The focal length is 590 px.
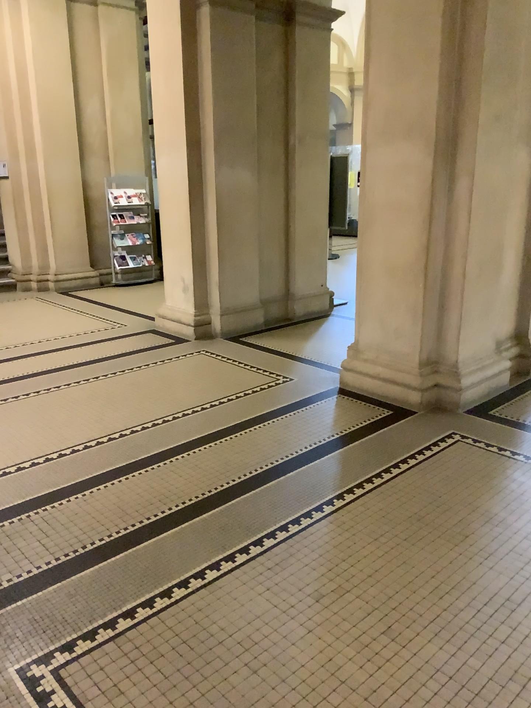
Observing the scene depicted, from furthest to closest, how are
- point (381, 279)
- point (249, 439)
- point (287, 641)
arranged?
point (381, 279) > point (249, 439) > point (287, 641)

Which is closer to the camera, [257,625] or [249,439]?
[257,625]

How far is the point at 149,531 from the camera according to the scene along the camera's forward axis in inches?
105

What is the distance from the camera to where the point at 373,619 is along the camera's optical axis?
211 centimetres

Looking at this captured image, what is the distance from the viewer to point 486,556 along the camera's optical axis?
245cm

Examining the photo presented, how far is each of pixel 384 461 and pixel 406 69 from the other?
2.43m

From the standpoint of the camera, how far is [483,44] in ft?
12.1

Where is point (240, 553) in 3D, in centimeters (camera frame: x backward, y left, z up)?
(-249, 10, -88)

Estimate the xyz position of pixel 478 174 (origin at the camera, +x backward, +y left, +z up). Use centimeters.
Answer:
(-388, -141, 113)

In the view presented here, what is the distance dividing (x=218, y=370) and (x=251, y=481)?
1.86 metres

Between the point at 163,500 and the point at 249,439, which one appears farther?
the point at 249,439

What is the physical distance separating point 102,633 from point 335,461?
1629mm

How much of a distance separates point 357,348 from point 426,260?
0.86 metres

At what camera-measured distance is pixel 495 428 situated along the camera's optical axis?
374cm

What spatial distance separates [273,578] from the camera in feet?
7.68

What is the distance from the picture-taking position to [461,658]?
194cm

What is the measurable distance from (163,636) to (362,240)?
9.86 feet

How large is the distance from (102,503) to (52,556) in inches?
17.5

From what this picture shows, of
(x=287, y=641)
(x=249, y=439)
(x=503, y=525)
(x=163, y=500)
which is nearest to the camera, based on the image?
(x=287, y=641)

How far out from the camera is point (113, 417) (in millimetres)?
3955

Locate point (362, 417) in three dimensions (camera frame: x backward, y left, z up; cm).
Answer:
(-394, -66, -48)

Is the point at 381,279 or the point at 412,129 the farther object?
the point at 381,279

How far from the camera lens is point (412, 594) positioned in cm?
223
